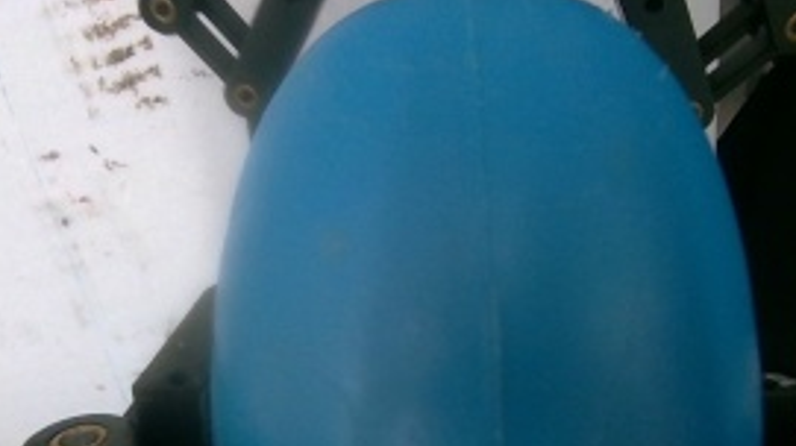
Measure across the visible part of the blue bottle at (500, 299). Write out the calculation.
Actual size: about 6.1 cm
Edges: (215, 299), (750, 299)
Size in the image = 750 - 215 = 535 px
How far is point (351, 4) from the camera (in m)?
0.250
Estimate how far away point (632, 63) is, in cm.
7.2
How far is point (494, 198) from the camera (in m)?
0.065
